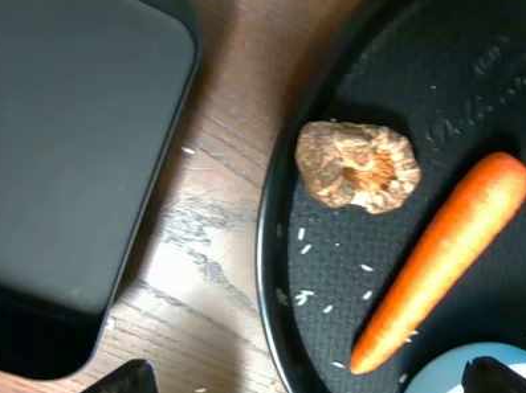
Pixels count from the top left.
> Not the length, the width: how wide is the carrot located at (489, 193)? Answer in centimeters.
roughly 2.6 centimeters
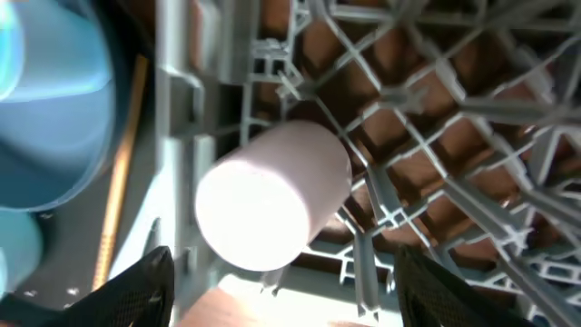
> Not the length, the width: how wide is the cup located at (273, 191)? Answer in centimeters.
roughly 5.3 centimeters
